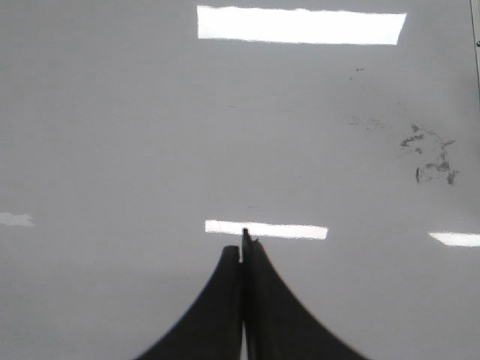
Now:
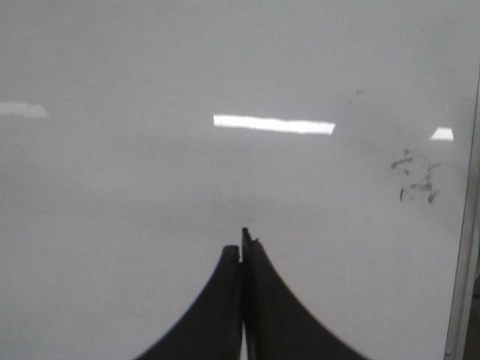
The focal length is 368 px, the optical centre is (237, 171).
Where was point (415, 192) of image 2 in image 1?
[431, 172]
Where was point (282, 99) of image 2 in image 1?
[280, 77]
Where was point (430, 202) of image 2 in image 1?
[450, 183]
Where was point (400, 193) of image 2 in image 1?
[415, 174]
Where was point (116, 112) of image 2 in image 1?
[105, 90]
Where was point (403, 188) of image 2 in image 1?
[418, 168]
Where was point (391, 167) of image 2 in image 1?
[402, 145]
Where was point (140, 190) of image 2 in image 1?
[124, 173]
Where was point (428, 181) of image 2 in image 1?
[444, 160]
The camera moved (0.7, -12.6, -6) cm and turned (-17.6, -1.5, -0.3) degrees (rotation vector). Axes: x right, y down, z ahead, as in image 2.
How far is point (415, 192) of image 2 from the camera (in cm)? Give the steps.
Same point in image 1: (431, 172)
Lens distortion: small
With the camera's turn undone = (431, 172) rotated by (17.6, 1.5, 0.3) degrees = (454, 56)
Parallax in y = 56 - 192 = -136 px
Pixels from centre = 56 - 171 = -115 px
Depth = (focal length * move down - pixels from centre * move ahead) / parallax = (368 * (-12.6) - (-115) * (-6)) / (-136) = (-4636.8 - 690) / (-136) = -5326.8 / (-136) = 39.2 cm
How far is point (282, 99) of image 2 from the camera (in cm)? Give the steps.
Same point in image 1: (280, 77)
Lens distortion: small
With the camera's turn undone = (280, 77) rotated by (17.6, 1.5, 0.3) degrees = (298, -59)
Parallax in y = -59 - 99 = -158 px
Pixels from centre = -59 - 171 = -230 px
Depth = (focal length * move down - pixels from centre * move ahead) / parallax = (368 * (-12.6) - (-230) * (-6)) / (-158) = (-4636.8 - 1380) / (-158) = -6016.8 / (-158) = 38.1 cm
